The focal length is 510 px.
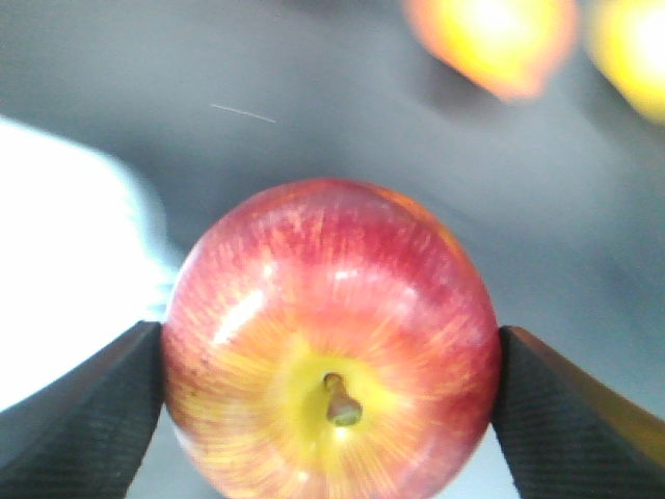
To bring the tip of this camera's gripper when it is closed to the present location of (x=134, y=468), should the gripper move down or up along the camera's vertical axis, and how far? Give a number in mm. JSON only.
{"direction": "down", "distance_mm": 18}

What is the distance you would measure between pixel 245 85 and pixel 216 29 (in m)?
0.06

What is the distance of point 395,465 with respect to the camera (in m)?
0.10

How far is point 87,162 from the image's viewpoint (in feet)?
0.96

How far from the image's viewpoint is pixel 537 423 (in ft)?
0.34

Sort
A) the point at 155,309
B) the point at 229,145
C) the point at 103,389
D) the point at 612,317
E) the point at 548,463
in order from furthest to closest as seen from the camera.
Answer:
the point at 229,145 > the point at 612,317 > the point at 155,309 > the point at 103,389 > the point at 548,463

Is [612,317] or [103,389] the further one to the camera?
[612,317]

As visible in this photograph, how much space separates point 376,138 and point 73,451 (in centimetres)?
38.8

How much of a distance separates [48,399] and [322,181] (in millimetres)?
68

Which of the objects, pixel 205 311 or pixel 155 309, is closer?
pixel 205 311

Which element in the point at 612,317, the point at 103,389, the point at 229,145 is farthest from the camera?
the point at 229,145

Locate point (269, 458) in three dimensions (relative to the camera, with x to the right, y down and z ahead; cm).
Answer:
(-1.3, 4.5, 10.2)

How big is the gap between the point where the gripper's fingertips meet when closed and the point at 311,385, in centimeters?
1.7

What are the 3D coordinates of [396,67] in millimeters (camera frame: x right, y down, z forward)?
(54, -147, 457)

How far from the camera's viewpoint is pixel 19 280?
27.4 centimetres

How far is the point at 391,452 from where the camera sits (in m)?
0.10

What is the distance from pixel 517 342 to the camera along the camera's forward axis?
11.1 cm

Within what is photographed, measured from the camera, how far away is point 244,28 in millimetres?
474

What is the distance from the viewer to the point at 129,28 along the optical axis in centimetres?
47.7

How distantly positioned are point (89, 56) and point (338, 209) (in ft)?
1.48

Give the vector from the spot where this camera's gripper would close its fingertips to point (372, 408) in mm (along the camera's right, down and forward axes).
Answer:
(8, 6, -15)

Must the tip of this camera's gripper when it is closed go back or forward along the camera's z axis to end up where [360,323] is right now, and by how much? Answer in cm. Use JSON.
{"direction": "back", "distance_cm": 1.9}

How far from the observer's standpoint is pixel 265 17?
1.560 feet

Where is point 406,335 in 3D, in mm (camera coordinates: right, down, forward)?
(15, 22, 108)

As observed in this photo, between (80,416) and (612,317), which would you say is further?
(612,317)

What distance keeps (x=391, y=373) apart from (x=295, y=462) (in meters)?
0.03
